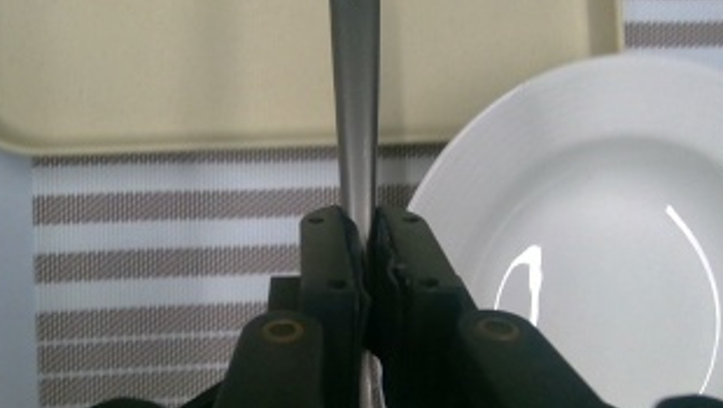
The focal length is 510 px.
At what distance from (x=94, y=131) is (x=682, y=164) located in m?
0.237

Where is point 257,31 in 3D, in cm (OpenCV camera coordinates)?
(-4.2, -7.0, 20.4)

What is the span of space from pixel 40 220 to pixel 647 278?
0.253 meters

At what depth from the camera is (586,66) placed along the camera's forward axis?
198 millimetres

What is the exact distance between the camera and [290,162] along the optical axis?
20.6cm

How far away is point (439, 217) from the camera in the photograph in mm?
187

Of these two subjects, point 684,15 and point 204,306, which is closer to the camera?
point 204,306

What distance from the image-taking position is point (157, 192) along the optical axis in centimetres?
19.3

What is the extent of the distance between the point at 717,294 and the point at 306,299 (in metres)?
0.228

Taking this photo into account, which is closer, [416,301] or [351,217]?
[416,301]

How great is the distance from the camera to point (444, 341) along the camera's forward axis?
0.078 meters

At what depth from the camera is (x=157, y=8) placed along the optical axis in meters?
0.196

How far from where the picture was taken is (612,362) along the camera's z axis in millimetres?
228

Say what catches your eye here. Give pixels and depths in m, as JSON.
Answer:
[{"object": "utensil handle", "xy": [355, 78], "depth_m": 0.100}]

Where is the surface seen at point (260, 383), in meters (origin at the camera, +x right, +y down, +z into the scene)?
(-0.012, 0.021, 0.059)

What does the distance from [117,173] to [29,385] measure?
0.290 feet

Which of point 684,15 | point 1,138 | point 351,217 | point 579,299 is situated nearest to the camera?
point 351,217

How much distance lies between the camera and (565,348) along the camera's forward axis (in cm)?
22.4
